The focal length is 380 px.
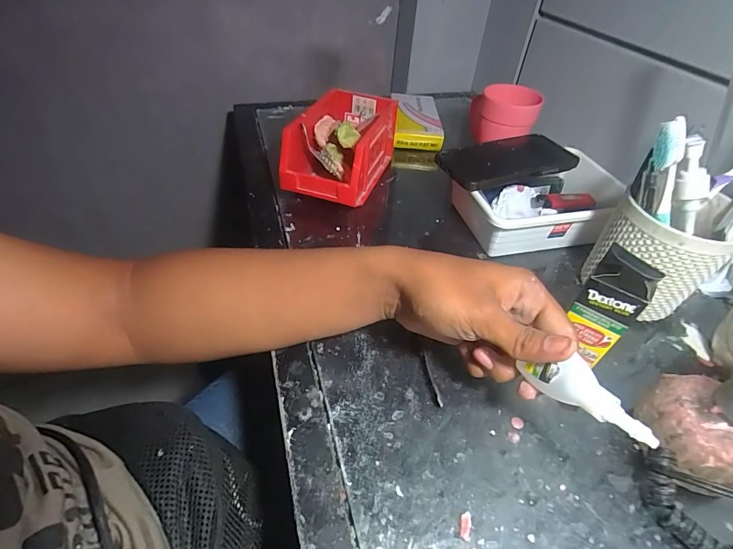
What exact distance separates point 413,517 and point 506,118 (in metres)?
0.473

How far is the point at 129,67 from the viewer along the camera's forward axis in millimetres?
630

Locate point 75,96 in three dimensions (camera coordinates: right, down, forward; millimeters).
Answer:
(-482, -295, 633)

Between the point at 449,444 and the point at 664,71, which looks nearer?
the point at 449,444

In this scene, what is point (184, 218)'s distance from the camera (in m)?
0.799

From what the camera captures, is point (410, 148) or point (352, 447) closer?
point (352, 447)

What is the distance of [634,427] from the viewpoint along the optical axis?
0.688 feet

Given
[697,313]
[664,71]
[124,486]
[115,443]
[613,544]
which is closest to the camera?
[613,544]

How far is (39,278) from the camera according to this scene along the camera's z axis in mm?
273

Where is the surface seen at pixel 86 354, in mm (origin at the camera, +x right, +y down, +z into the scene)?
(-215, 61, 293)

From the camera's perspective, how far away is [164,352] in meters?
0.320

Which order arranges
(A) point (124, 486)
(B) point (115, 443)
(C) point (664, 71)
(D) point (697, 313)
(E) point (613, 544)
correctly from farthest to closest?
(C) point (664, 71), (D) point (697, 313), (B) point (115, 443), (A) point (124, 486), (E) point (613, 544)

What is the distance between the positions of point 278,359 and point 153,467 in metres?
0.120

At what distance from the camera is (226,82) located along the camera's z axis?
0.775 m

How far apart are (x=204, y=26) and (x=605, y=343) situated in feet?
2.697

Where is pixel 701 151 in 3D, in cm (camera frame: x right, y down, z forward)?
(25.8, -9.5, 29.4)

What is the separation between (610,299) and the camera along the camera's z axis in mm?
273

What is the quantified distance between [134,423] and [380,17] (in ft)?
1.649

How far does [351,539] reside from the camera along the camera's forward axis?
0.244 m

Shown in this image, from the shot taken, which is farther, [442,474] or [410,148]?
[410,148]

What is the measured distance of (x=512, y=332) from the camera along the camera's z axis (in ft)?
0.805

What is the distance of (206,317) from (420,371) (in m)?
0.184

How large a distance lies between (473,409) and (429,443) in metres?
0.047
